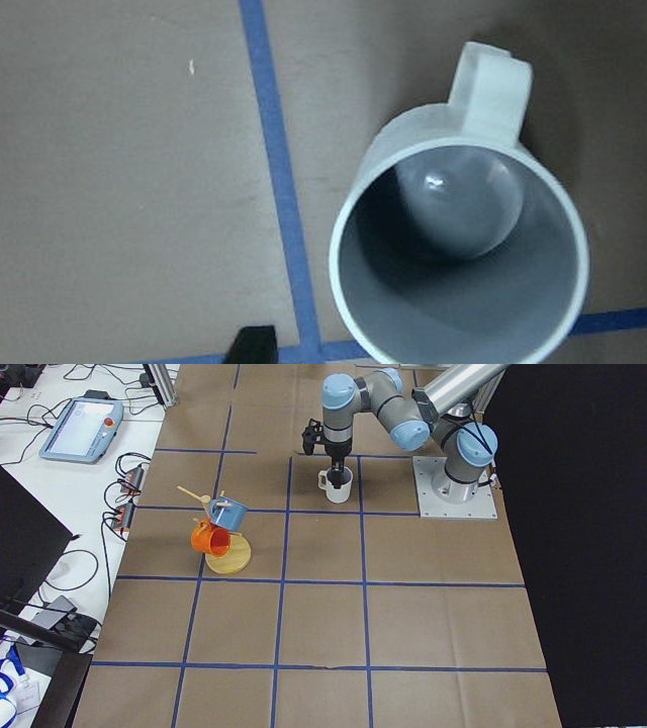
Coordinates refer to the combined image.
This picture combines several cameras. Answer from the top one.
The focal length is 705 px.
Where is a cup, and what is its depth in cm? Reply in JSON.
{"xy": [459, 271], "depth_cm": 31.4}
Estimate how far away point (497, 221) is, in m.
0.319
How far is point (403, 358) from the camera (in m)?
0.238
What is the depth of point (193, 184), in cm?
31.9
